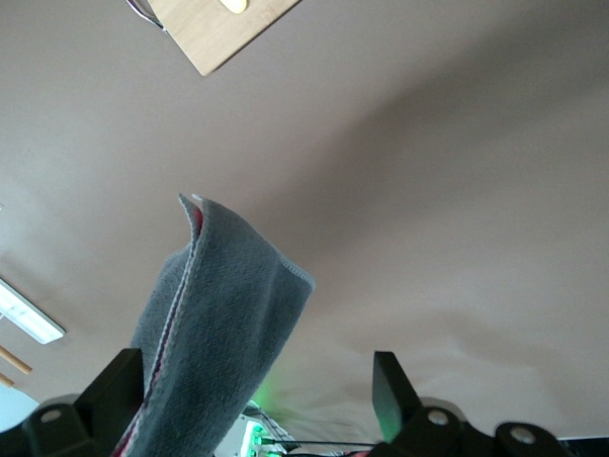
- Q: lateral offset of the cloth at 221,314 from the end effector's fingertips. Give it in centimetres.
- 1.8 centimetres left
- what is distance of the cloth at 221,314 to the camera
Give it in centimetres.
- around 16.9 centimetres
